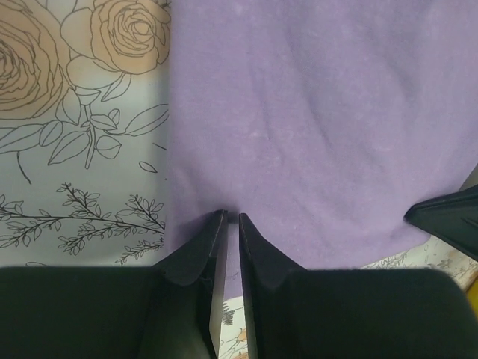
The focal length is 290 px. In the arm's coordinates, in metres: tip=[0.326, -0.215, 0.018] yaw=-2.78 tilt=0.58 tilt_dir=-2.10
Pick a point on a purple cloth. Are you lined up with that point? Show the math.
Purple cloth: at (324, 115)
Going straight down, the gripper lands at: (229, 216)
Error right in the image ≈ 0.050 m
Error up in the image ≈ 0.047 m
Image right, in the arm's axes = (cos(yaw), sin(yaw)) = (cos(-2.78), sin(-2.78)) = (-0.935, -0.354)
Image up, in the arm's axes = (-sin(yaw), cos(yaw)) = (0.354, -0.935)
Move = error right * image right + error up * image up = 0.050 * (-0.935, -0.354) + 0.047 * (0.354, -0.935) = (-0.030, -0.062) m
Goal = tip + move = (0.326, -0.215) + (-0.030, -0.062) = (0.296, -0.277) m
Distance to move = sqrt((-0.030)^2 + (-0.062)^2) = 0.069 m
Lined up (within 0.02 m)? 0.069 >= 0.02, so no
